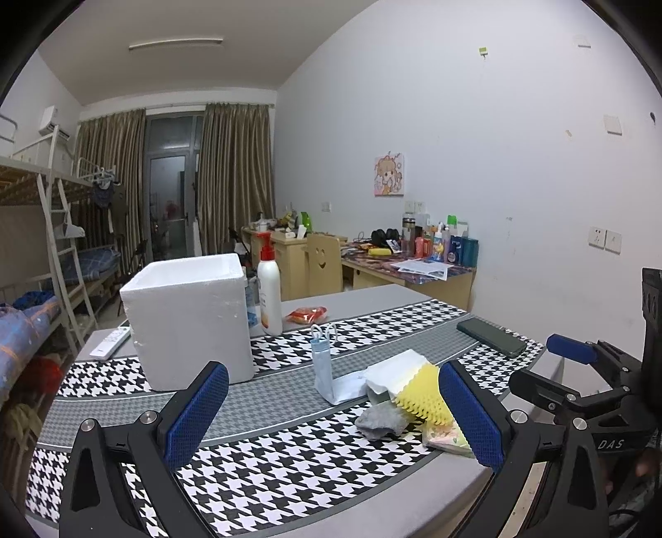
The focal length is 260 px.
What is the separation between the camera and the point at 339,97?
1.942 m

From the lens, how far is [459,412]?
0.083 metres

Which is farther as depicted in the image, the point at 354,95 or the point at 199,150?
the point at 199,150

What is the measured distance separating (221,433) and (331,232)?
229.2cm

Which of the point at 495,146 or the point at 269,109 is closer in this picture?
the point at 495,146

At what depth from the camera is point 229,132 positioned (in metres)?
3.099

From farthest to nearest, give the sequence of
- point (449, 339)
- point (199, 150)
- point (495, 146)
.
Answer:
point (199, 150)
point (495, 146)
point (449, 339)

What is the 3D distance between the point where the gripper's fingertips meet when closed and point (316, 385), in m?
0.210

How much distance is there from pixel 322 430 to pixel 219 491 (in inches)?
5.51

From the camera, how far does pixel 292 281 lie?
2.020 m

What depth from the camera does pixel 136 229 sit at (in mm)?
2778

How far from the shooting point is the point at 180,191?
315.1cm

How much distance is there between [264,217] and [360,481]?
12.347 feet

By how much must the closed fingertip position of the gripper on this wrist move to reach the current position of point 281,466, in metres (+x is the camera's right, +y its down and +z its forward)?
(-0.052, 0.147, 0.080)

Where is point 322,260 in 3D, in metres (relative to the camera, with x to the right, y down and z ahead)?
(-0.053, -0.153, 1.382)

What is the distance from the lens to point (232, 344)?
317mm

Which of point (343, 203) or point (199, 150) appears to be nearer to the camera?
point (343, 203)

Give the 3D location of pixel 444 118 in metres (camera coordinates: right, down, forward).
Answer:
(0.658, -0.998, 1.147)

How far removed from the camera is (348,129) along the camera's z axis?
1.925 meters

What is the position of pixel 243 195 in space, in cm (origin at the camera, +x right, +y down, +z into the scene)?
(-135.1, -141.2, 351.7)

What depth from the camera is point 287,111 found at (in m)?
2.986

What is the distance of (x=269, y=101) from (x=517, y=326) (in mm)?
4395

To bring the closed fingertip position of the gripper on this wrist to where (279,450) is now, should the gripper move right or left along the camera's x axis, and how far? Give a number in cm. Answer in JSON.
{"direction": "left", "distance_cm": 5.7}

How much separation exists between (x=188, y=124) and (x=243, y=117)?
0.889 m

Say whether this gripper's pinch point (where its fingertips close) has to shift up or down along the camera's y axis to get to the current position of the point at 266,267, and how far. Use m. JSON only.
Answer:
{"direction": "up", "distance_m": 0.072}

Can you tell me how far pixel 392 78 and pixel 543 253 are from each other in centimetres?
156.7

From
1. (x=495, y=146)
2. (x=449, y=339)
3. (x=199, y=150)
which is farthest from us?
(x=199, y=150)
